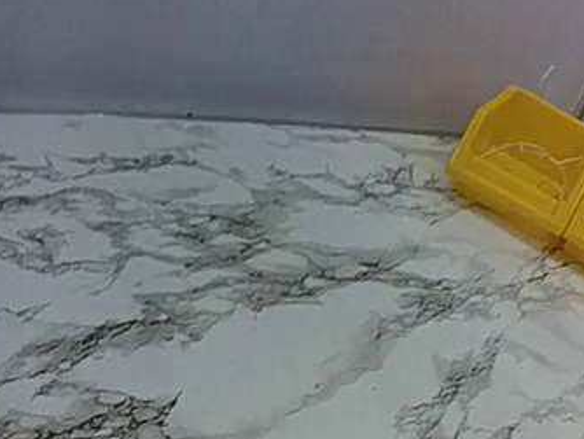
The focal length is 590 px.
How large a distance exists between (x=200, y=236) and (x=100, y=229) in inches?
2.62

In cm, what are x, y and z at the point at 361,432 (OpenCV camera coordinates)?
(3.5, 11.3, 29.8)

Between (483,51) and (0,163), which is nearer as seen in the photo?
(0,163)

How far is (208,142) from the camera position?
1.597 feet

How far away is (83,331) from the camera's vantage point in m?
0.302

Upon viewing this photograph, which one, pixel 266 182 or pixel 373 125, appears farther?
pixel 373 125

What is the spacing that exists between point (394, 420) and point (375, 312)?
85 millimetres

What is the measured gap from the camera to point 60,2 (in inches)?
16.91

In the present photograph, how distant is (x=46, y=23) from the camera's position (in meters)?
0.435

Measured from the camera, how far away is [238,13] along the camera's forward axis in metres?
0.494

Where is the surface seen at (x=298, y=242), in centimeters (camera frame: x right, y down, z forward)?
(0.4, 1.6, 41.5)

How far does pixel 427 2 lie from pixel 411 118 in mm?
139

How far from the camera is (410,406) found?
1.053ft

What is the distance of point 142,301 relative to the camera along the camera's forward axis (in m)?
0.331

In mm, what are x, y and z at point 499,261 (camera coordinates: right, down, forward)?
(170, 35, 465)

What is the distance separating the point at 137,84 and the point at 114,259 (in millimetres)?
212

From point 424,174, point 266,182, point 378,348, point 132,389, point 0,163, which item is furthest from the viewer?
point 424,174

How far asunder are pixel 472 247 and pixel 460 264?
0.033 m

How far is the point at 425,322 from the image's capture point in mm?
382

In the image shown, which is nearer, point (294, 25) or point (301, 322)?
point (301, 322)

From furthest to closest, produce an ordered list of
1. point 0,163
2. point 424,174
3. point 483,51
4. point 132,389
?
point 483,51 > point 424,174 > point 0,163 > point 132,389

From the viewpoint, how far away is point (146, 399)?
0.921 feet

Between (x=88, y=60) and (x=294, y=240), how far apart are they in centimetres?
23.7
